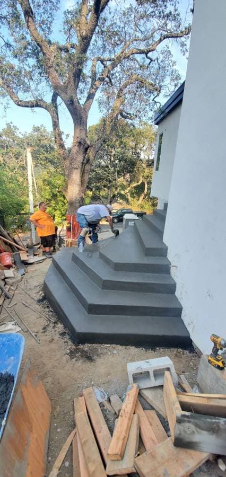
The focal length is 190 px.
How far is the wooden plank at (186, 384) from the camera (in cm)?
192.0
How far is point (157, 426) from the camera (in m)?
1.53
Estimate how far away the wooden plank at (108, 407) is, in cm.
182.4
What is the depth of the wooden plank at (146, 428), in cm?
147.8
